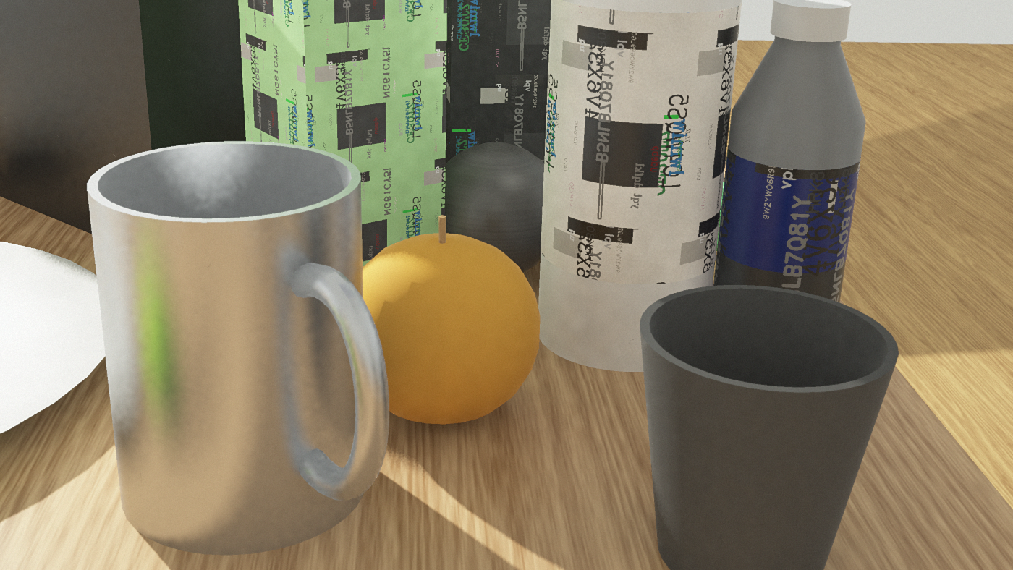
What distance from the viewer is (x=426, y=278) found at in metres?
0.43

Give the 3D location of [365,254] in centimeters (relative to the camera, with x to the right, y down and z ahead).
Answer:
(-6.4, -1.4, 54.5)

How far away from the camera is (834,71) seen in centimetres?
47.3

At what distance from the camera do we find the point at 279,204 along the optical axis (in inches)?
16.47

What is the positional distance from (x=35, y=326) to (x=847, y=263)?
242.2 cm

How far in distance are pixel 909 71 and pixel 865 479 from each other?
4.57 m

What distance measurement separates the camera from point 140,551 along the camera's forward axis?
0.38 meters

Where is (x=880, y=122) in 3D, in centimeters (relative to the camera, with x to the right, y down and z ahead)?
(121.9, -52.9, 392.3)

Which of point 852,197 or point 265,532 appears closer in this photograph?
point 265,532

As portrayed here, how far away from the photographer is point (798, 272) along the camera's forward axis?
49.2 centimetres

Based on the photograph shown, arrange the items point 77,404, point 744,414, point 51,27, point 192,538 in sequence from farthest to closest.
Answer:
point 51,27, point 77,404, point 192,538, point 744,414

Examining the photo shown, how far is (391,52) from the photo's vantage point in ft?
1.70

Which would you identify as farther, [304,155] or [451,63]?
[451,63]

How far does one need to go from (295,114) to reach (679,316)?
8.23 inches

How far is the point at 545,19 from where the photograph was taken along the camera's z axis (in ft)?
2.05

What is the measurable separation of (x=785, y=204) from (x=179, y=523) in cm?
26.1

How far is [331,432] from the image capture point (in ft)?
1.25

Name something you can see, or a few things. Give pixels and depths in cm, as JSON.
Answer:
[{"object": "ball", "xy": [497, 199], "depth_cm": 56.0}, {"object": "mug", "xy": [237, 343], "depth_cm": 35.3}]
